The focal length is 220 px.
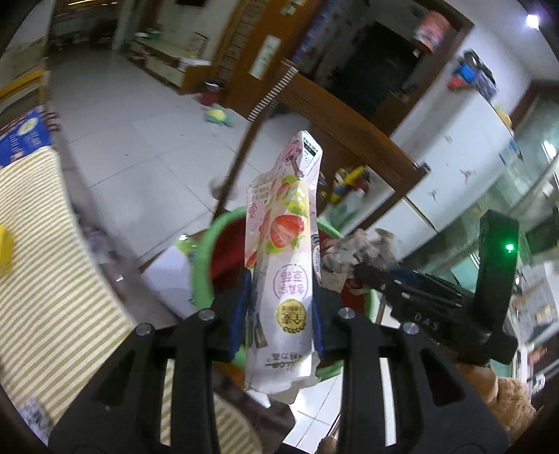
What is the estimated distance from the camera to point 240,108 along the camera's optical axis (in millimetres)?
2099

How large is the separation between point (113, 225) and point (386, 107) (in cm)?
307.5

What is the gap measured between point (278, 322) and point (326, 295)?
0.03 metres

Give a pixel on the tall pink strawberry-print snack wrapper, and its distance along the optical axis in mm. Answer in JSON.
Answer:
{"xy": [285, 251], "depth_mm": 107}

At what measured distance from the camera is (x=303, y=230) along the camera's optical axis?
112 millimetres

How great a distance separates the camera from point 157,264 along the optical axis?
0.42m

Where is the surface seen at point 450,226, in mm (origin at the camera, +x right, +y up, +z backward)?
(1324, -59, -1259)

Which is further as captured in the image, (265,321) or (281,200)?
(281,200)

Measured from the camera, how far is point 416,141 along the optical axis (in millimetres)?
1223

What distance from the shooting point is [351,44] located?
93.88 inches

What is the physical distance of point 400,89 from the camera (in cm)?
267.3

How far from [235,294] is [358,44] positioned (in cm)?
406.8

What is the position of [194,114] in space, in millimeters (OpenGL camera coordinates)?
(-828, 1034, -1822)

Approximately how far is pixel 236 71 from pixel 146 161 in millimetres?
1400

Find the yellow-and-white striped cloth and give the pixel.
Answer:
(52, 244)

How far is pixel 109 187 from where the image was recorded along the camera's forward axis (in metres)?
1.00

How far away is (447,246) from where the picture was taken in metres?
1.21

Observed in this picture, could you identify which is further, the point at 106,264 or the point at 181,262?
the point at 181,262

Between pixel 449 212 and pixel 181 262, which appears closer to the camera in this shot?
pixel 181 262
